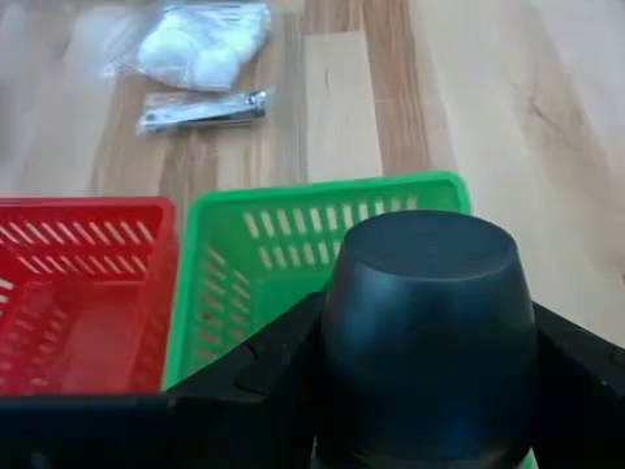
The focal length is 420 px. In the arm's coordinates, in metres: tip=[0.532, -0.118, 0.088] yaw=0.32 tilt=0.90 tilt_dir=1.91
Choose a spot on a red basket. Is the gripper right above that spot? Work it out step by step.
Red basket: pixel (64, 287)
Where the gripper would land: (416, 307)
Offset right in the image: about -0.173 m
Offset up in the image: about 0.047 m
Image right, in the arm's axes = (cos(yaw), sin(yaw)) = (cos(0.32), sin(0.32)) = (0.949, 0.315)
Image up, in the arm's axes = (-sin(yaw), cos(yaw)) = (-0.315, 0.949)
Move = offset right * image right + offset up * image up = -0.173 * (0.949, 0.315) + 0.047 * (-0.315, 0.949) = (-0.179, -0.010) m
Target = tip + move = (0.532, -0.118) + (-0.179, -0.010) = (0.353, -0.128) m
Length of the move = sqrt((-0.179)^2 + (-0.010)^2) = 0.179 m
Lined up (within 0.02 m)? 0.179 >= 0.02, so no
